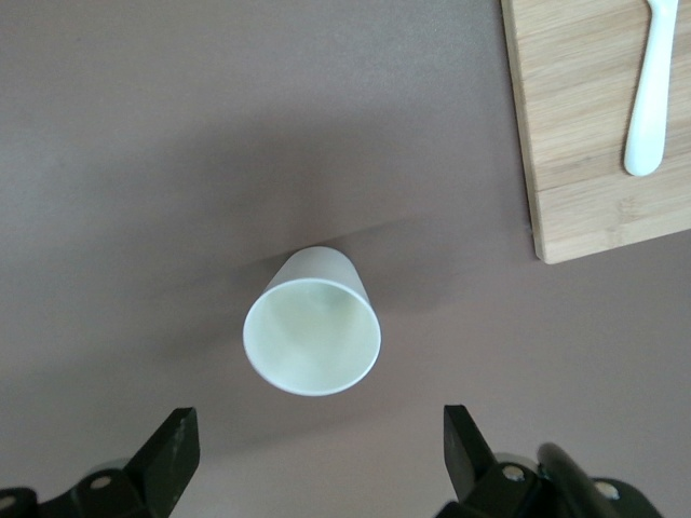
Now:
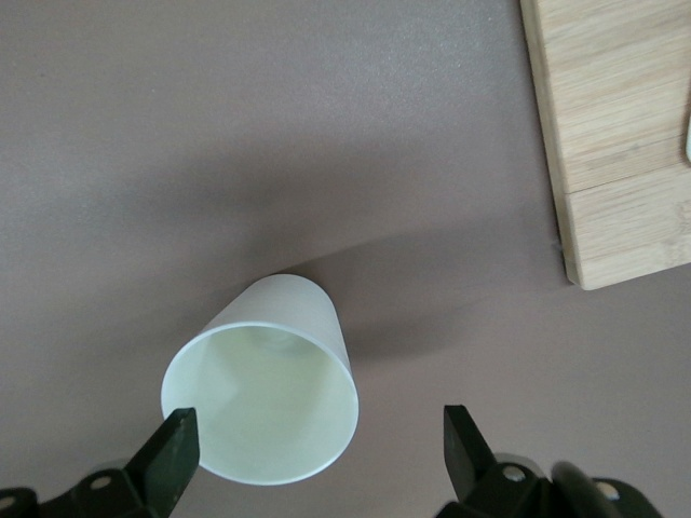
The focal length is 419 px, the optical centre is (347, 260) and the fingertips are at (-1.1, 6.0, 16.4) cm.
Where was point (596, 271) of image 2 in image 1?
[556, 249]
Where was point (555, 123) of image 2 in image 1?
[529, 139]
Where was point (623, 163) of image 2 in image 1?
[578, 170]
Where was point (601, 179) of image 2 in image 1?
[562, 181]
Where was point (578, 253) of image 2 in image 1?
[543, 235]
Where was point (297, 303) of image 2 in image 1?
[335, 268]
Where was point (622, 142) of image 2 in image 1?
[577, 154]
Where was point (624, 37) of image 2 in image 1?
[581, 77]
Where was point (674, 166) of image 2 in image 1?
[615, 173]
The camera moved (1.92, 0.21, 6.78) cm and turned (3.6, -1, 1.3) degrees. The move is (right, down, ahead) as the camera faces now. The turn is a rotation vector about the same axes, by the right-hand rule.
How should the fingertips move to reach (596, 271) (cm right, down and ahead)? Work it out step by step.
Same point in image 1: (556, 249)
Lens distortion: small
Without the rotation = (556, 249) rotated by (-3.6, 1, -1.3) degrees = (565, 270)
Parallax in x = 565 - 596 = -31 px
Pixels from centre = 565 - 347 = 218 px
Depth = (focal length × move right - pixels from centre × move ahead) / parallax = (419 × 1.92 - 218 × 6.78) / (-31) = (804.48 - 1478.04) / (-31) = -673.56 / (-31) = 21.7 cm
Right of the camera = (x - centre x) × depth / focal length = (596 - 347) × 21.7 / 419 = 12.9 cm
Down from the camera = (y - centre y) × depth / focal length = (271 - 260) × 21.7 / 419 = 0.6 cm
Offset = (right, down, depth) - fingertips = (12.9, 0.6, 21.7) - (-1.1, 6.0, 16.4) = (14.0, -5.4, 5.3) cm
Is that point where the fingertips would close? no
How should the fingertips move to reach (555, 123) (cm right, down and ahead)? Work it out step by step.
Same point in image 1: (529, 139)
Lens distortion: small
Without the rotation = (529, 139) rotated by (-3.6, 1, -1.3) degrees = (532, 162)
Parallax in y = 162 - 123 = 39 px
Pixels from centre = 162 - 260 = -98 px
Depth = (focal length × move down - pixels from centre × move ahead) / parallax = (419 × 0.21 - (-98) × 6.78) / 39 = (87.99 - (-664.44)) / 39 = 752.43 / 39 = 19.3 cm
Right of the camera = (x - centre x) × depth / focal length = (555 - 347) × 19.3 / 419 = 9.6 cm
Down from the camera = (y - centre y) × depth / focal length = (123 - 260) × 19.3 / 419 = -6.3 cm
Offset = (right, down, depth) - fingertips = (9.6, -6.3, 19.3) - (-1.1, 6.0, 16.4) = (10.7, -12.3, 2.9) cm
Is that point where the fingertips would close? no
